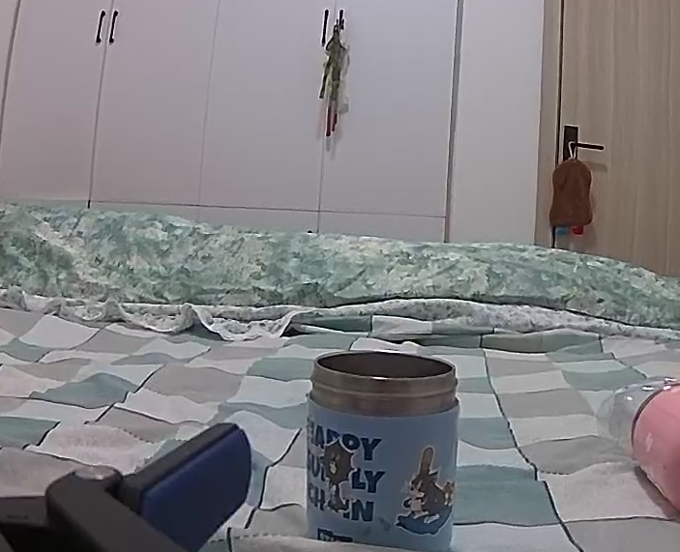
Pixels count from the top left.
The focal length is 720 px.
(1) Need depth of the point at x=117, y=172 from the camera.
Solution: 2.498 metres
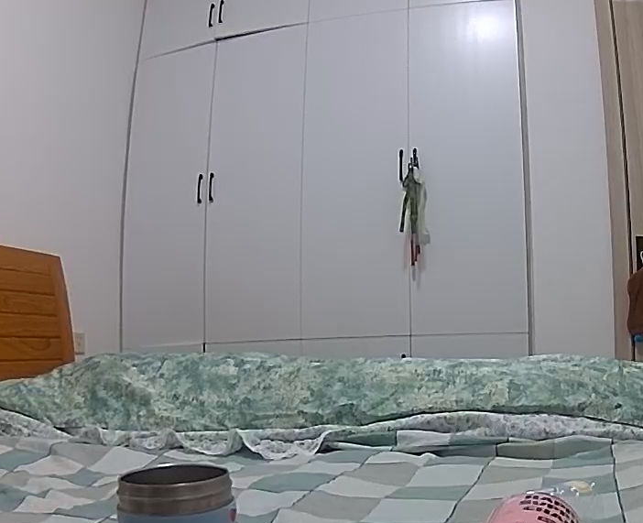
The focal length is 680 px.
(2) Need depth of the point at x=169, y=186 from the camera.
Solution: 2.897 metres
